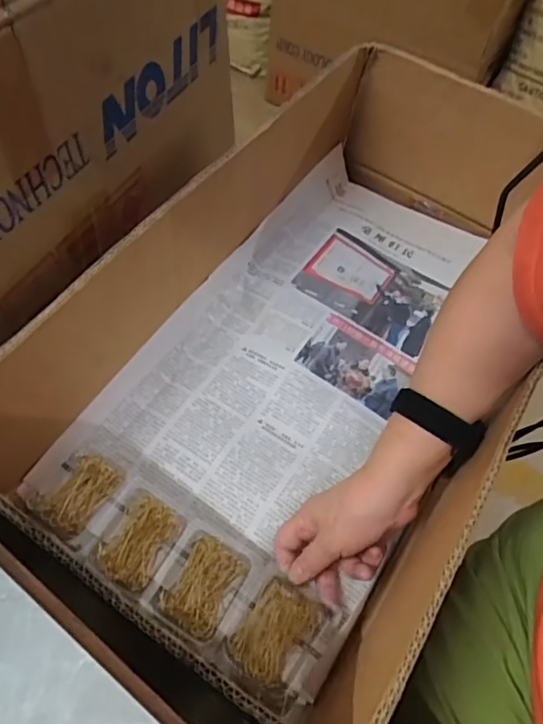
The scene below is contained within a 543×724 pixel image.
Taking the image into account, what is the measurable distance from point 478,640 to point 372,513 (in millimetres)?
115

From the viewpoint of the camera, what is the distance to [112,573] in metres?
0.446

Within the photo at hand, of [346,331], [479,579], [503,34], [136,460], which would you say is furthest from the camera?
[503,34]

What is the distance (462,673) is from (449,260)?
0.475 meters

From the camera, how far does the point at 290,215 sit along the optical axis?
26.64 inches

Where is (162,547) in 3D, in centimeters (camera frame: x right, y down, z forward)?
(-9.7, 16.5, 47.7)

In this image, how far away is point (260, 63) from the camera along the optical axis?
2020mm

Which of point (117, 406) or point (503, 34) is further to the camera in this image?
point (503, 34)

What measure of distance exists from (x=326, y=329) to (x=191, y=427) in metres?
0.187

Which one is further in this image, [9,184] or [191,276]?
[191,276]

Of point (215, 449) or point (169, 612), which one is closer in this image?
point (169, 612)

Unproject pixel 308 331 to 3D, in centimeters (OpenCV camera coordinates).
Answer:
(4.1, -3.4, 60.4)

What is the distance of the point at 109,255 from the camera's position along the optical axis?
1.367ft

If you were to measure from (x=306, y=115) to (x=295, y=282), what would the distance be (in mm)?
182

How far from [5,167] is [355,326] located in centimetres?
37.9

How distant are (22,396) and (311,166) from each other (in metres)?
0.456

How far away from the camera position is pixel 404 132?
26.95 inches

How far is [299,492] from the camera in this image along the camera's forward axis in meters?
0.509

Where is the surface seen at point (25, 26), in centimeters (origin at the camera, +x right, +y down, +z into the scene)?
(-18.0, -24.6, 39.6)

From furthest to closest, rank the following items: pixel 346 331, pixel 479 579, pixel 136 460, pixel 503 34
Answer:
pixel 503 34 > pixel 346 331 > pixel 136 460 > pixel 479 579

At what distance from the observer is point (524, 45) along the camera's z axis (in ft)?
4.881

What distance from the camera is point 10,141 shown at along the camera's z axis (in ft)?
1.422

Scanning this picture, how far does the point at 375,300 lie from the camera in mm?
652
